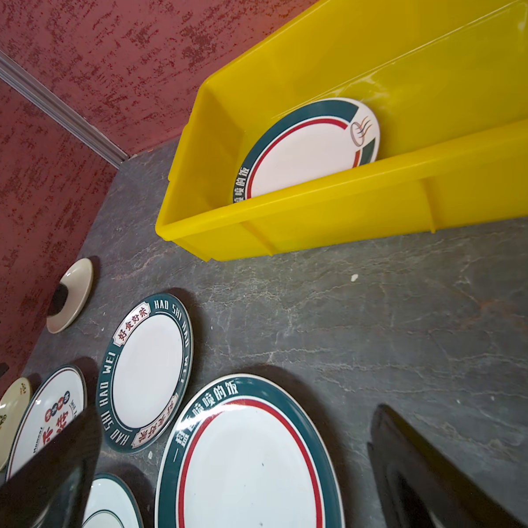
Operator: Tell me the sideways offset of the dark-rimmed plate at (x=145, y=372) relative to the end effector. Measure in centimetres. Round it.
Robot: For the dark-rimmed plate at (x=145, y=372): 12 centimetres to the left.
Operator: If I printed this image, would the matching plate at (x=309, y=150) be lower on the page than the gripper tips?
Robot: No.
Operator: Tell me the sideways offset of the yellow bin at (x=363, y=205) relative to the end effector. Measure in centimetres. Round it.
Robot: For the yellow bin at (x=363, y=205): 10 centimetres to the right.
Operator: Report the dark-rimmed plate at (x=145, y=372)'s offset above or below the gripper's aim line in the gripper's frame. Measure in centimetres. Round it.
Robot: For the arm to point straight at the dark-rimmed plate at (x=145, y=372), its up/down shift in the end effector's frame is 21 centimetres down.
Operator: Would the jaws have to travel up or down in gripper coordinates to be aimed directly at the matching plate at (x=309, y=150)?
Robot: For pointing at the matching plate at (x=309, y=150), the required vertical shift in gripper coordinates is up.
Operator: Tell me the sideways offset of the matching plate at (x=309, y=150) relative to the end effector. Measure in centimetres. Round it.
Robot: For the matching plate at (x=309, y=150): 9 centimetres to the right.
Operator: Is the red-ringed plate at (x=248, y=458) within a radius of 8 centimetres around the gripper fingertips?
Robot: No
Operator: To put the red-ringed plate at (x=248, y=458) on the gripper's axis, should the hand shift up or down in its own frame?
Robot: In the tool frame, pointing straight at the red-ringed plate at (x=248, y=458) requires the gripper to move down.
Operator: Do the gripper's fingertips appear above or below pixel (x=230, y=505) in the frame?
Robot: In the frame, the gripper's fingertips are above pixel (x=230, y=505).
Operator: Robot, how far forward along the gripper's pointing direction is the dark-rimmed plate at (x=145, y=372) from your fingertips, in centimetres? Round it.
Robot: About 22 centimetres.
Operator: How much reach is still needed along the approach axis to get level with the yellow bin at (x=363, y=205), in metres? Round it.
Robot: Still 0.17 metres.
